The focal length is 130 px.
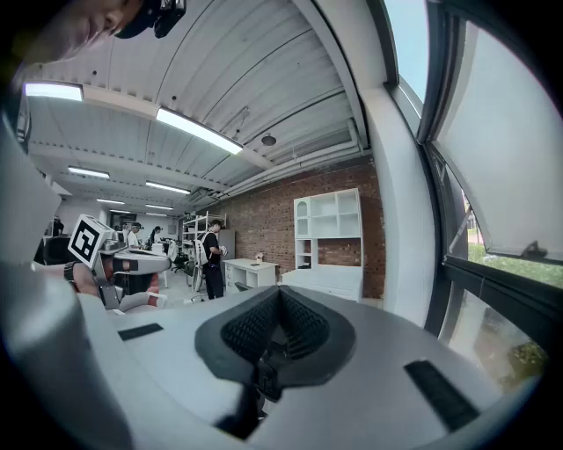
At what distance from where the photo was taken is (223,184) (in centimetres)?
372.2

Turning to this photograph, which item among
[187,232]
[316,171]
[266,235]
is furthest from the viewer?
[187,232]

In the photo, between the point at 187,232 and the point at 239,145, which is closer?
the point at 239,145

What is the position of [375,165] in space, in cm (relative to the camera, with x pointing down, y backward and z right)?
(-86.8, -169.8, 140.5)

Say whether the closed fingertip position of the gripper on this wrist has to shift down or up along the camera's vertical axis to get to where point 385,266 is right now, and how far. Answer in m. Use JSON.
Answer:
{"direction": "down", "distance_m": 0.567}

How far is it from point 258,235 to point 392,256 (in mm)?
2567

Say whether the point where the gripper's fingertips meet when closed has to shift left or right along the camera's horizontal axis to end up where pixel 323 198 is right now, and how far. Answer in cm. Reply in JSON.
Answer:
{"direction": "right", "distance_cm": 63.2}

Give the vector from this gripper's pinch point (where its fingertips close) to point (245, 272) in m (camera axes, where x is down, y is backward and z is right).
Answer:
(1.020, -2.611, -0.796)

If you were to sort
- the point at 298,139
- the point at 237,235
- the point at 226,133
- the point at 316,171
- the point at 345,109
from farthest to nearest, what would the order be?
the point at 237,235 > the point at 316,171 > the point at 298,139 > the point at 226,133 > the point at 345,109

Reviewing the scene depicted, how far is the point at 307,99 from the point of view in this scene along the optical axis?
1.24 metres

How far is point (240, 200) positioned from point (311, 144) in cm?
232.0

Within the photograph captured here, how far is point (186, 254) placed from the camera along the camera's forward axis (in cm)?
446.1

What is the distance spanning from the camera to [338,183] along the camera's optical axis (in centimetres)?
204.2

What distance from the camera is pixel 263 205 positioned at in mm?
3003

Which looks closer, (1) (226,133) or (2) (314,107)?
(2) (314,107)

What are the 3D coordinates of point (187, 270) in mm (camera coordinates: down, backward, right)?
(1314, -3077, -2612)

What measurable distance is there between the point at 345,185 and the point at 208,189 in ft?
12.75

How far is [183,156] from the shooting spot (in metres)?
2.15

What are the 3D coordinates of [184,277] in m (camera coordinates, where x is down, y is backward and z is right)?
(1.665, -3.317, -2.991)

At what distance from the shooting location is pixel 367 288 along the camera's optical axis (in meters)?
1.65

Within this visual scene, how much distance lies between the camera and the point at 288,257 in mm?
2490

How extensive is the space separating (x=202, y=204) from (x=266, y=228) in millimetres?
3414

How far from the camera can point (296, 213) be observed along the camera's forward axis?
6.921ft

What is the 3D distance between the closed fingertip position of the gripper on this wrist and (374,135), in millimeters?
1617

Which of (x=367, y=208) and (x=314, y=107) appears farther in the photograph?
(x=367, y=208)

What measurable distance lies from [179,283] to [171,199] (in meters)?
3.50

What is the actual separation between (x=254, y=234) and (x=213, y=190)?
210.6 cm
